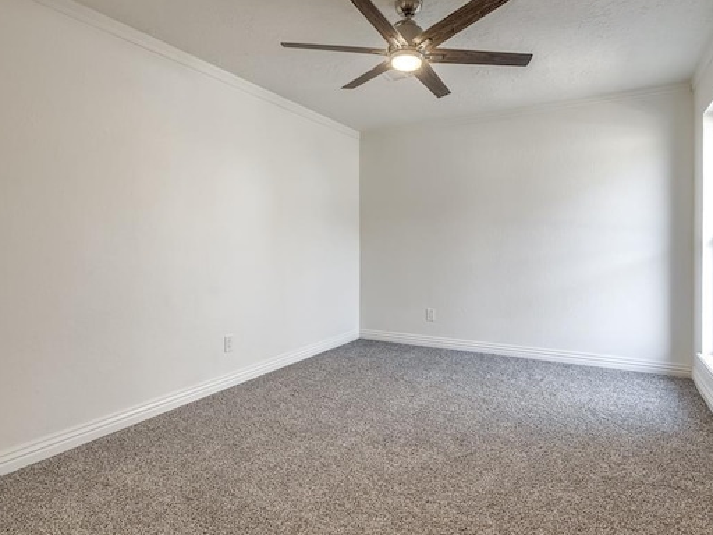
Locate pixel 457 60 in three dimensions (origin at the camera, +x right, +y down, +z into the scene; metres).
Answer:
(0.53, -1.09, 2.30)

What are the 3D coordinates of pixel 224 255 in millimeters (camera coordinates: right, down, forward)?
(-988, -93, 3387)

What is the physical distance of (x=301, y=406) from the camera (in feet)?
9.95

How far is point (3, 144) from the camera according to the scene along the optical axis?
213 centimetres

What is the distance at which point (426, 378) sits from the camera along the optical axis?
365 cm

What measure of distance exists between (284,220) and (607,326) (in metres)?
3.00

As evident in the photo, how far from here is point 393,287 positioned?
4910 mm

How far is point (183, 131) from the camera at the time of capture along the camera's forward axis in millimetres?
3010

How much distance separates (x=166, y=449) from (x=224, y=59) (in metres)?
2.47

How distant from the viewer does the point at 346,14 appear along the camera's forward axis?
2396 millimetres

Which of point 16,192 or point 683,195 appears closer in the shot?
point 16,192

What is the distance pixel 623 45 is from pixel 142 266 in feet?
11.0

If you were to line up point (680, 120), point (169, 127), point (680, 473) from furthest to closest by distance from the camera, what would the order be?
point (680, 120)
point (169, 127)
point (680, 473)

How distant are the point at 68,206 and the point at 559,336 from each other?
391 centimetres

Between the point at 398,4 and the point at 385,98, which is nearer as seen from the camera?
the point at 398,4

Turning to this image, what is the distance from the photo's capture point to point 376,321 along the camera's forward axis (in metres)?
5.03

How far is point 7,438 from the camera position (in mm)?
2195

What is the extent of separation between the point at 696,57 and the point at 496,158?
1690mm

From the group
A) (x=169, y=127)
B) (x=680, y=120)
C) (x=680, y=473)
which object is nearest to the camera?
(x=680, y=473)

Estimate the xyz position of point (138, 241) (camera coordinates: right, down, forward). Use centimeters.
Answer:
(-132, -16, 275)

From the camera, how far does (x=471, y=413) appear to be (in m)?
2.90

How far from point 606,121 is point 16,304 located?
4387 millimetres

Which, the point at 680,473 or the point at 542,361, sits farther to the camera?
the point at 542,361
